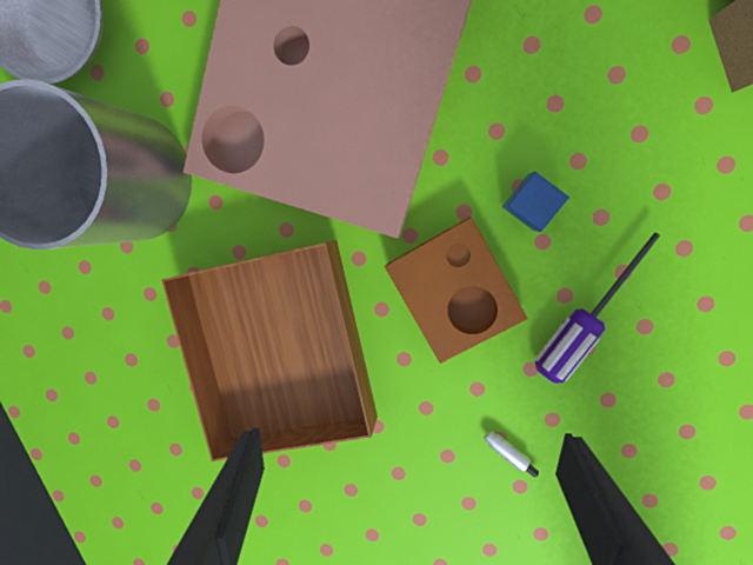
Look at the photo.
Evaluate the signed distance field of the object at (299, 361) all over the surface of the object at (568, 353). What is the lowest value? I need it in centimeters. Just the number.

11

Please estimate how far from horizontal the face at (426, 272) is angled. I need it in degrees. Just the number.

0

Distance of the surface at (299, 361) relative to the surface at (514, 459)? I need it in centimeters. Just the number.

16

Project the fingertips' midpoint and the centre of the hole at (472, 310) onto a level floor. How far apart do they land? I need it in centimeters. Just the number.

3

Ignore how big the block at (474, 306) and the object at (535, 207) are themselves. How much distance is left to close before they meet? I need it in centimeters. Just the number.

2

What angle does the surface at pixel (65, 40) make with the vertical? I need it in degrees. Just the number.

90

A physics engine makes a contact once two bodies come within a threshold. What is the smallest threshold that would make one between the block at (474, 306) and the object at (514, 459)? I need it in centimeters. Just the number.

6

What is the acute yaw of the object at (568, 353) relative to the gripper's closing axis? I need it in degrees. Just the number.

57

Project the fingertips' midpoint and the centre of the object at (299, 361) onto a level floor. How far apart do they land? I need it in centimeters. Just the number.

11

